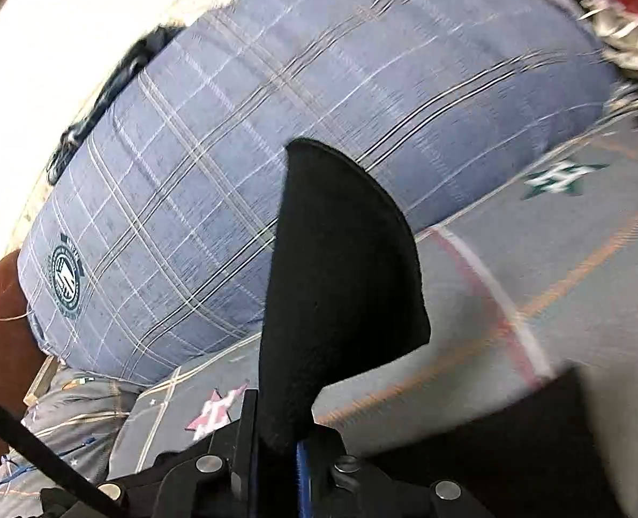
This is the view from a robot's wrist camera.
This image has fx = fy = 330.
How far is the surface at (373, 163) located from the surface at (220, 84)? Answer: approximately 23.6 cm
Find out if the surface at (244, 187) is farther than 20 cm from the camera Answer: yes
I'd like to know the distance between the surface at (178, 109) and the surface at (97, 302). Answer: approximately 37.4 cm
